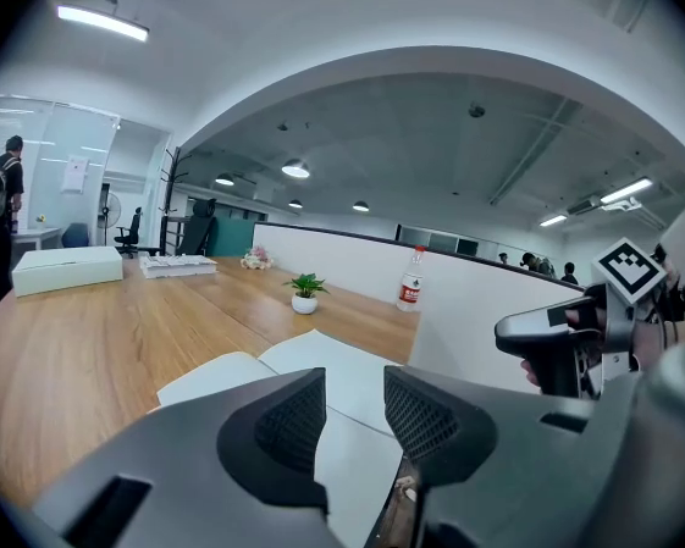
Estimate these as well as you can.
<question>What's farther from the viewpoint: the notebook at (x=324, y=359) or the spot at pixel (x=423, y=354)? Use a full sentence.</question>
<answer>Of the two, the notebook at (x=324, y=359) and the spot at pixel (x=423, y=354), the farther is the spot at pixel (x=423, y=354).</answer>
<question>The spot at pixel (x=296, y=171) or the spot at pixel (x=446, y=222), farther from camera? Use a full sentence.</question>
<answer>Looking at the spot at pixel (x=296, y=171) and the spot at pixel (x=446, y=222), the one further back is the spot at pixel (x=446, y=222).</answer>
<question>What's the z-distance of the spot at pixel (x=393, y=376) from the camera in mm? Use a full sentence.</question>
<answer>From where the picture was taken, the spot at pixel (x=393, y=376) is about 95 millimetres away.</answer>
